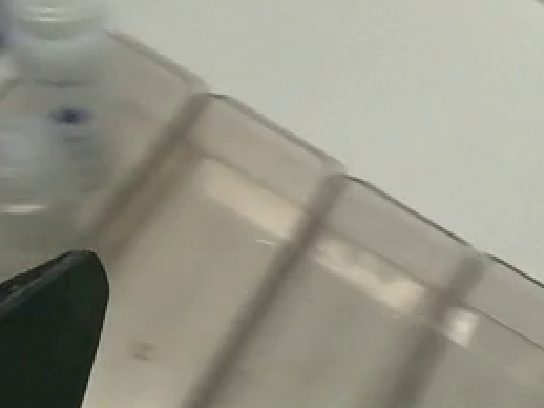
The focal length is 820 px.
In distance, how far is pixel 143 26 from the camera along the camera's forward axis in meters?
0.50

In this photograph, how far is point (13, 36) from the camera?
33.0 cm

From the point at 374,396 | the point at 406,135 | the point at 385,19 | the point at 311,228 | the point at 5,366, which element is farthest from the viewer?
the point at 385,19

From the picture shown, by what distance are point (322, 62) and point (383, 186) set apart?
0.09 m

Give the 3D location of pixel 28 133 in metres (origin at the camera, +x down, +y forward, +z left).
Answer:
(-0.032, 0.381, 0.108)

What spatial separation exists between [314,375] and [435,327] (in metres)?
0.07

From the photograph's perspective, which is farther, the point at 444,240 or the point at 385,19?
the point at 385,19

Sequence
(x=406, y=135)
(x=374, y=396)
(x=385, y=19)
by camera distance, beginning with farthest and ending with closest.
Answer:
1. (x=385, y=19)
2. (x=406, y=135)
3. (x=374, y=396)

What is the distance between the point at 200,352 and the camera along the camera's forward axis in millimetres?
420

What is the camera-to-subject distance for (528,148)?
50.3 centimetres

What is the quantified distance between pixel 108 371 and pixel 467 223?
0.21 metres

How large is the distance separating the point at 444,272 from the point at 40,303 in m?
0.35

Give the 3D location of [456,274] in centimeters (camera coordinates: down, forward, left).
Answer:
(4.0, 45.7, -10.5)

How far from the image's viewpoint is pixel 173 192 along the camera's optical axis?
1.495 ft

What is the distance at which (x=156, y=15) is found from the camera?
1.663 ft

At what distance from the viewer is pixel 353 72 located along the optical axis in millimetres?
510

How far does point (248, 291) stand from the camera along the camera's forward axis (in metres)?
0.44

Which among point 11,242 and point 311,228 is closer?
point 11,242

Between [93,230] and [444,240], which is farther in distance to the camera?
[444,240]

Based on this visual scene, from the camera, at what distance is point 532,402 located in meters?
0.43

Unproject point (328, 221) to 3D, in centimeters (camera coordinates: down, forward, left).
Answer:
(1.0, 46.0, -3.3)

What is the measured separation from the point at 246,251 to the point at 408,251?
91mm

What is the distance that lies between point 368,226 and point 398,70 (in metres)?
0.11
